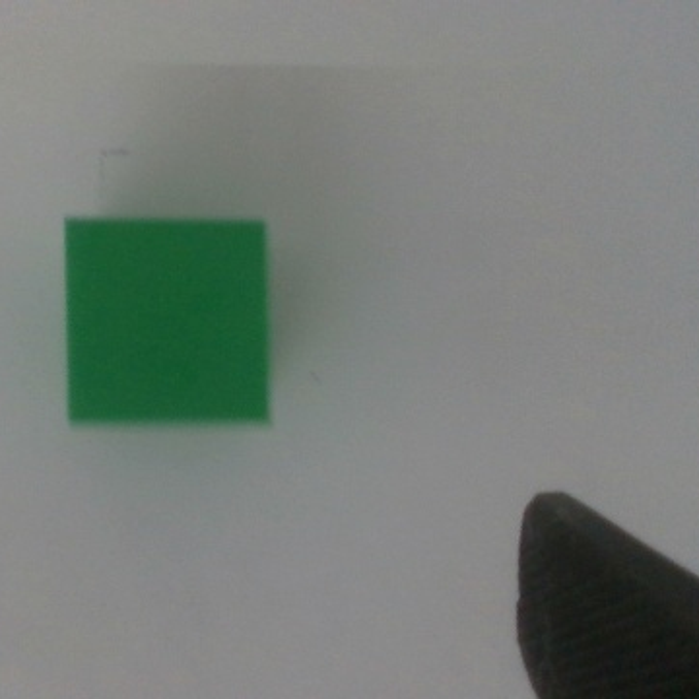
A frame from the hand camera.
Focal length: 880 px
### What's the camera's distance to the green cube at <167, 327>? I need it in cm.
The depth is 21.4 cm.

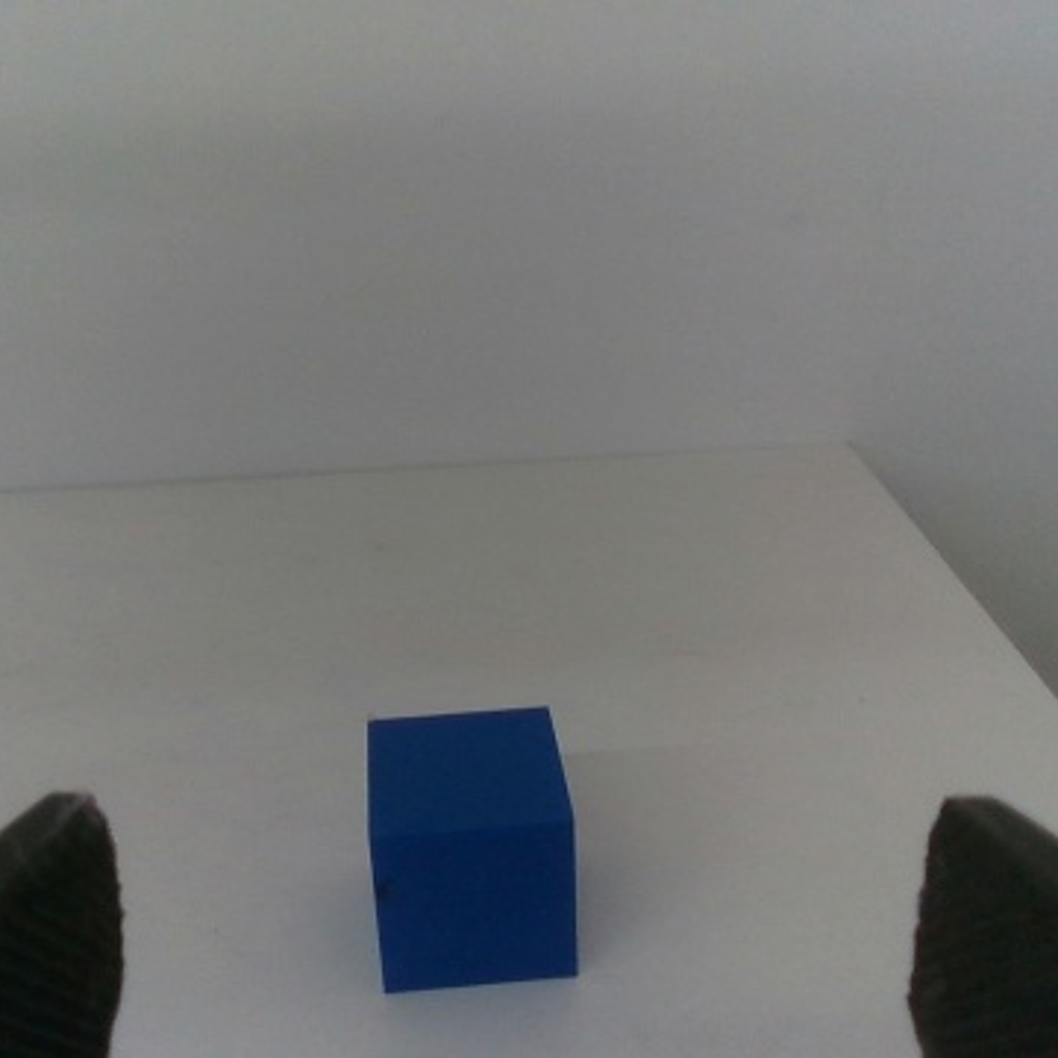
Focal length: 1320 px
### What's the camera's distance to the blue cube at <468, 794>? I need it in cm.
The depth is 32.6 cm.

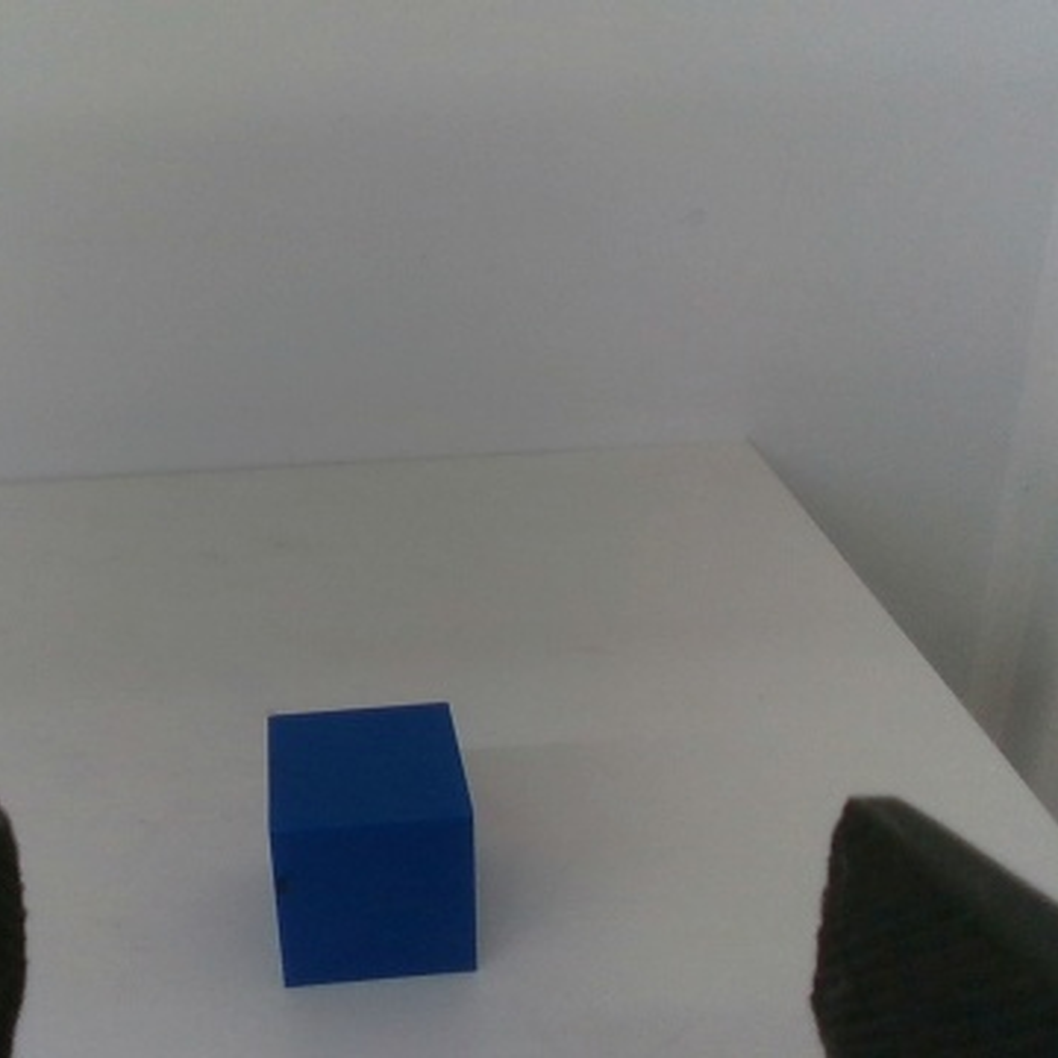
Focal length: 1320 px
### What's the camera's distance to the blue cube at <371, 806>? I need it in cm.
The depth is 31.9 cm.

